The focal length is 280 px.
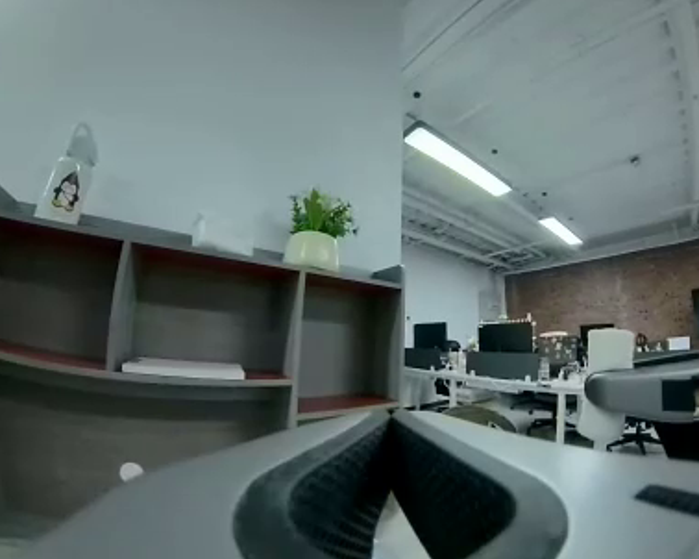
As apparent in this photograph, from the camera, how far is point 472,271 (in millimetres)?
4725

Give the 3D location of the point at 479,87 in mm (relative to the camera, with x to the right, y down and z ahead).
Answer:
(891, -1368, 1609)

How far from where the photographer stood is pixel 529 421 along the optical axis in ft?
9.399

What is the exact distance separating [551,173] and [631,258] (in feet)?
8.042

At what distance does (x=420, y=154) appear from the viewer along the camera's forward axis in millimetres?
2418

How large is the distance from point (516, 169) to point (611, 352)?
296.0cm

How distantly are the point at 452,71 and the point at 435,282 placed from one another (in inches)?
124.24

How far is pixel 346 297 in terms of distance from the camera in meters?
0.697

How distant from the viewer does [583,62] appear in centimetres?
114.4

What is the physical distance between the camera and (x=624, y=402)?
0.380 feet

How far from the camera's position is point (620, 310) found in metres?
3.100

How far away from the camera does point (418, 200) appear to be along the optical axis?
3036 mm

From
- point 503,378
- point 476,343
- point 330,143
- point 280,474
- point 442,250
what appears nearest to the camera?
point 280,474

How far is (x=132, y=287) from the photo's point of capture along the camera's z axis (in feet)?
1.421

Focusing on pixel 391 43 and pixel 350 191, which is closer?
pixel 350 191

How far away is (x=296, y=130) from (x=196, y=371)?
623 mm

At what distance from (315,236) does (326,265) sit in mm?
62

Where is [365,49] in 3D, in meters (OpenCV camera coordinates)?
(0.039, -0.881, 0.887)

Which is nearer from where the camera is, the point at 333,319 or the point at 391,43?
the point at 333,319

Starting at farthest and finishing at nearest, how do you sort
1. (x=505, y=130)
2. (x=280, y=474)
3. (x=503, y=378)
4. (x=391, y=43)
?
(x=503, y=378) > (x=505, y=130) > (x=391, y=43) > (x=280, y=474)

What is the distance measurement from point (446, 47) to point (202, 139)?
65.11 inches

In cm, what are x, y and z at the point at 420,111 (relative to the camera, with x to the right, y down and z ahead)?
(53.4, -132.1, 194.5)

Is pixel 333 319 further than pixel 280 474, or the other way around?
pixel 333 319
